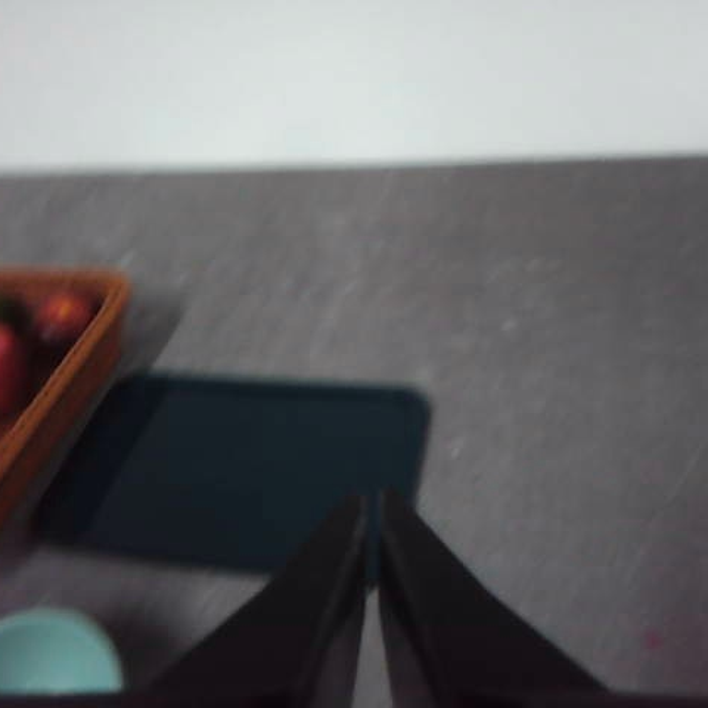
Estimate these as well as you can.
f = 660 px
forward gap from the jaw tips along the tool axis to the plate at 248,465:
31.6 centimeters
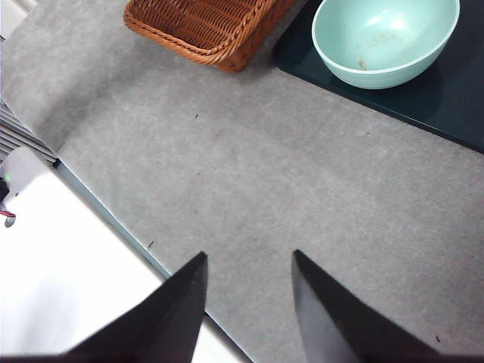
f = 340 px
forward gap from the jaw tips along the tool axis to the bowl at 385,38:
27.4 centimeters
